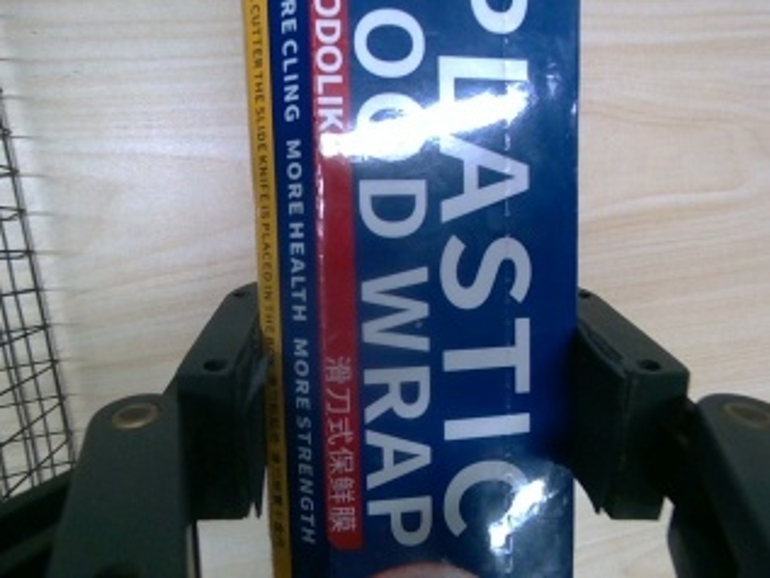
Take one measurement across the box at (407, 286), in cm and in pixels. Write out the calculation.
Physical span ≈ 4.7 cm
Edge pixels: (261, 286), (574, 286)
Span in pixels = 574 − 261 = 313 px
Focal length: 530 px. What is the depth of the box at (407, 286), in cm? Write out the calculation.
Depth = focal length × physical span / span in pixels = 530 × 4.7 / 313 = 8.0 cm
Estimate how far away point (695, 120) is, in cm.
21.6
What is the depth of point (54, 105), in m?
0.177
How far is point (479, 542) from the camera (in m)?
0.079
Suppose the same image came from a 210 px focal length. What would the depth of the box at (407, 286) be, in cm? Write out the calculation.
Depth = focal length × physical span / span in pixels = 210 × 4.7 / 313 = 3.2 cm
